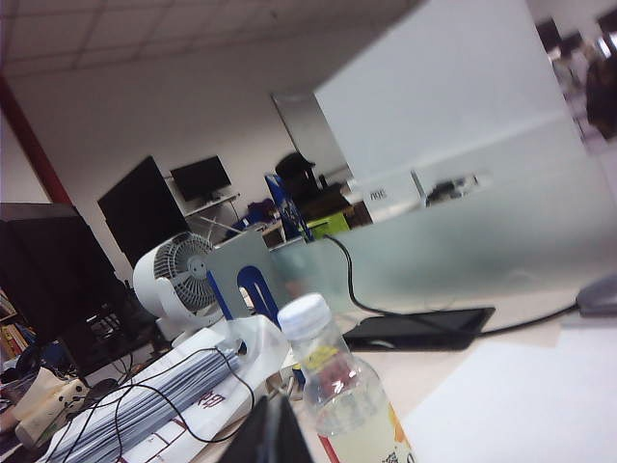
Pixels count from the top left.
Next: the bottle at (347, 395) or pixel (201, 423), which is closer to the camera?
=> It looks like the bottle at (347, 395) is nearer.
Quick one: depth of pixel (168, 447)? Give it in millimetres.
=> Looks like 634 millimetres.
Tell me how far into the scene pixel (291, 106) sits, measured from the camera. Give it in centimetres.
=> That's 533.2 centimetres.
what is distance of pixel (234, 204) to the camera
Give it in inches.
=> Pixel (234, 204) sits about 177.7 inches away.
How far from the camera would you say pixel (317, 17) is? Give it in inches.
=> Its depth is about 211.6 inches.
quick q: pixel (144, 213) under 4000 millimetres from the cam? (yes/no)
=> Yes.
